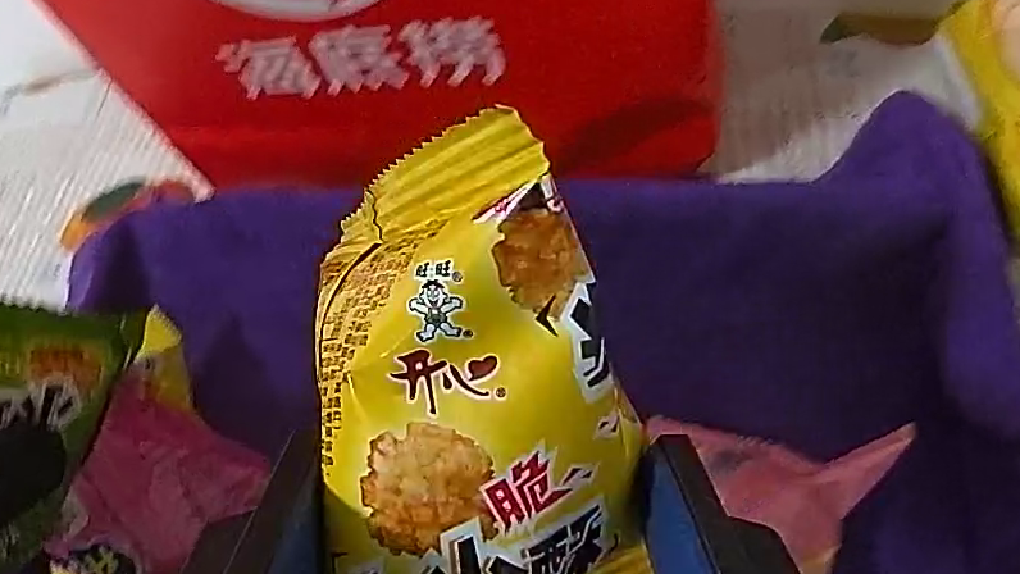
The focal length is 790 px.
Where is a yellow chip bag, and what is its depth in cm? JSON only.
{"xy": [478, 433], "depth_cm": 10.3}
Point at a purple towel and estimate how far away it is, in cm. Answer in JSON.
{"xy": [834, 311], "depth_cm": 23.9}
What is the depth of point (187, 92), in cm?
27.5
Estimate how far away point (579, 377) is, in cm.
10.7
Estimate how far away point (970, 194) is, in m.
0.222
